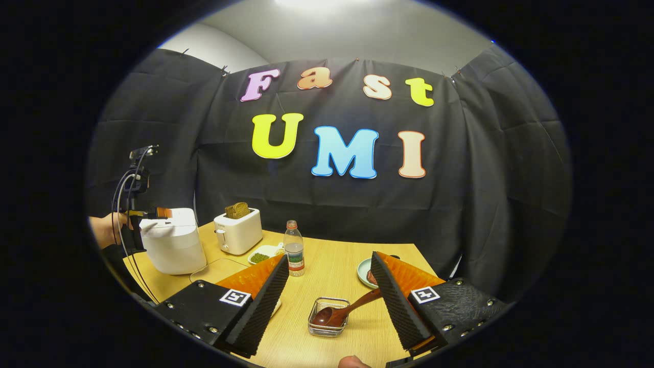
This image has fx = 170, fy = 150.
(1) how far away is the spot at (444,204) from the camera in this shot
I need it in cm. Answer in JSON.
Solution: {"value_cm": 77}
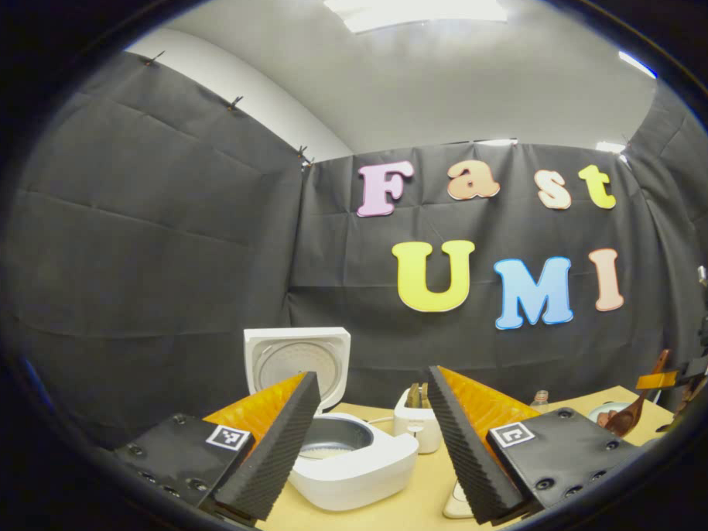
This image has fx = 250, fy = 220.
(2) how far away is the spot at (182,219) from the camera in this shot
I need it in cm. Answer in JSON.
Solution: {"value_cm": 71}
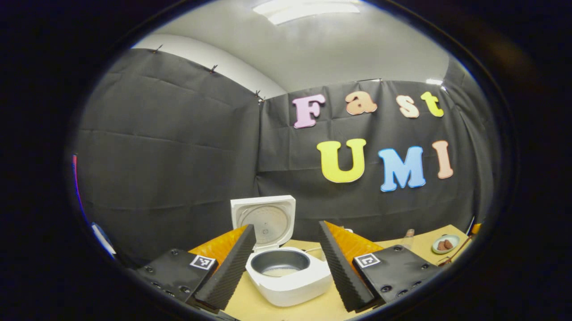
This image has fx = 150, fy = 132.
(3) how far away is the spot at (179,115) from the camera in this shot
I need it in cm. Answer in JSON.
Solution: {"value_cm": 64}
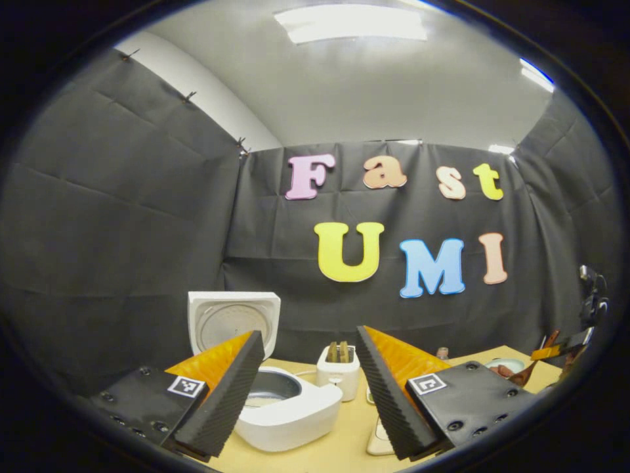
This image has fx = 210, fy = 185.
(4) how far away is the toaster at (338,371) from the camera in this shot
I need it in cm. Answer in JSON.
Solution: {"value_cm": 50}
